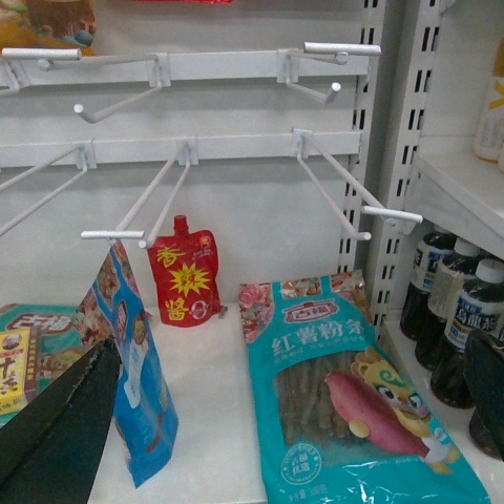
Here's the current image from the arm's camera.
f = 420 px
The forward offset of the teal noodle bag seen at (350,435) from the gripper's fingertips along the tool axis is 0.198 m.
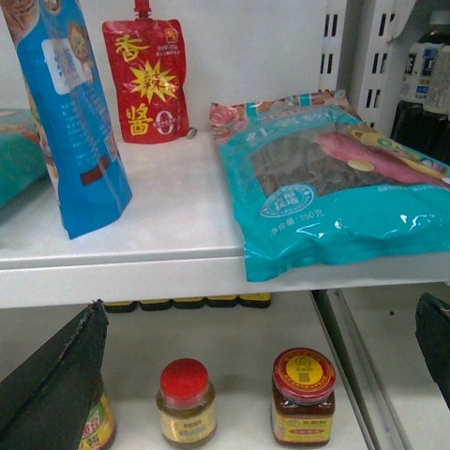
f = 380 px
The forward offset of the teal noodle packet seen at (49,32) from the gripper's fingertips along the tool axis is 0.200 m.
